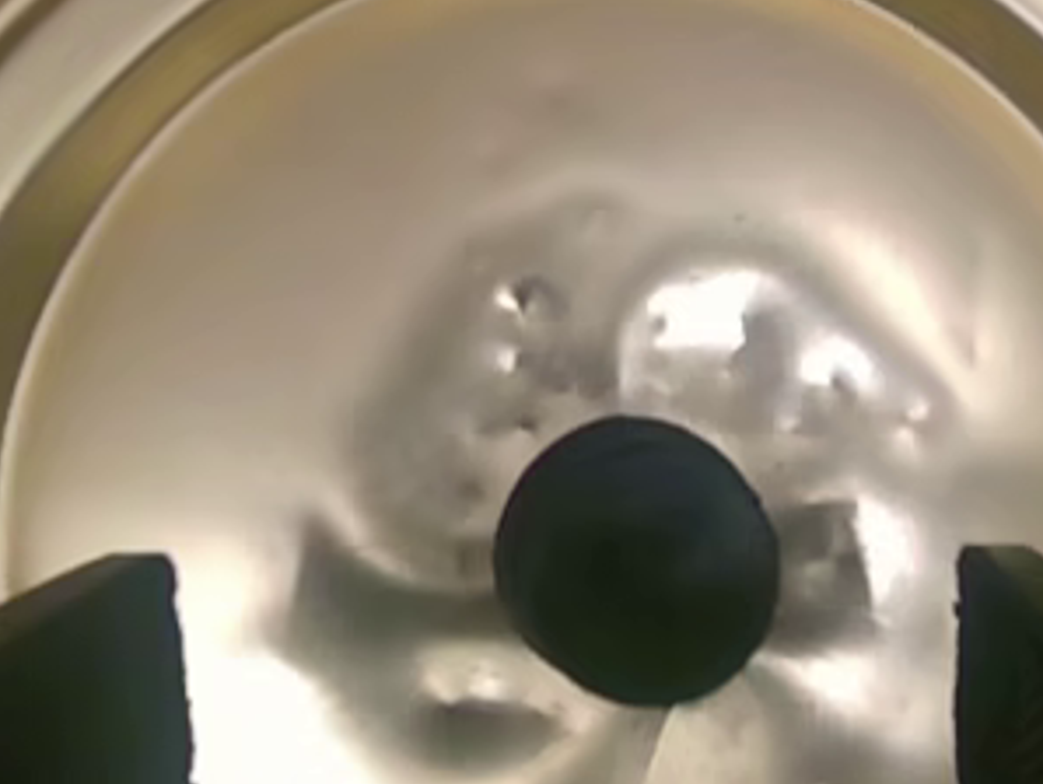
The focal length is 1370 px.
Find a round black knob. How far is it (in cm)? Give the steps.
Pixel: (638, 565)
Edges: (523, 473), (753, 645)
Size in pixels = sqrt((753 - 523)^2 + (645 - 473)^2) = 287 px
Physical size ≈ 2.9 cm
Distance from the camera = focal length * physical size / size in pixels = 1370 * 2.9 / 287 = 13.8 cm
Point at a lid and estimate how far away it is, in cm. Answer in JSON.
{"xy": [498, 106], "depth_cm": 15.2}
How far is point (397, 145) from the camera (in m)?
0.150
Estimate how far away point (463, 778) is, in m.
0.138
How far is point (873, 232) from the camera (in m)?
0.159
